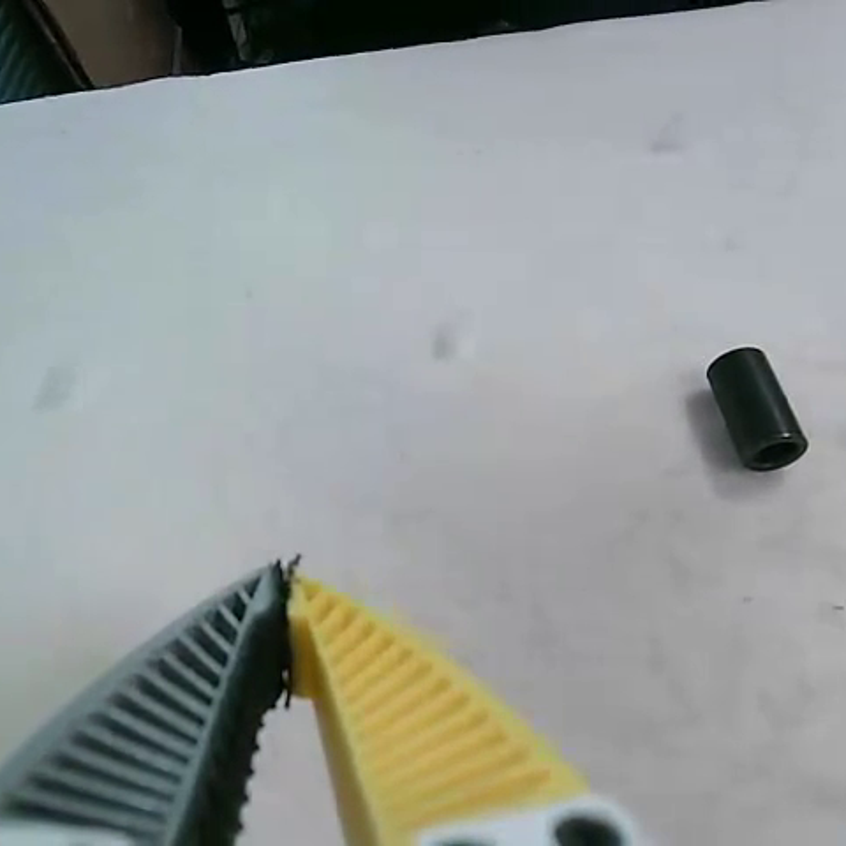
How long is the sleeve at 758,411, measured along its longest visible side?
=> 1.5 inches
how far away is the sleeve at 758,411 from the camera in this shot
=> 9.0 inches
